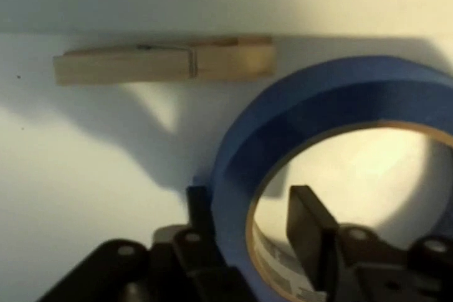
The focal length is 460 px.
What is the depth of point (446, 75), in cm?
14.5
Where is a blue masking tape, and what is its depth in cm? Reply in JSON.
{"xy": [367, 94], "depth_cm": 12.8}
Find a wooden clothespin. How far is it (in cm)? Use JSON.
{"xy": [164, 61], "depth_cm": 14.1}
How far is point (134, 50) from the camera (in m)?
0.143
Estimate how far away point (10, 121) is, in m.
0.176
